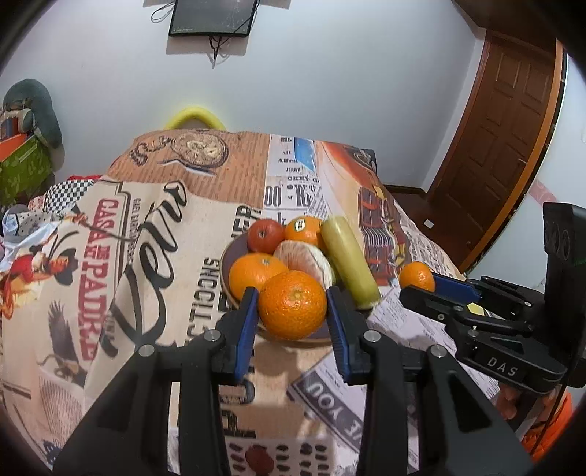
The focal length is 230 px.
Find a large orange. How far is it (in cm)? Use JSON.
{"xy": [292, 300], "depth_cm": 10.4}
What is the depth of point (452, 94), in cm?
130.9
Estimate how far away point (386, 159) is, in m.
1.644
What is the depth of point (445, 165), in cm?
169.9
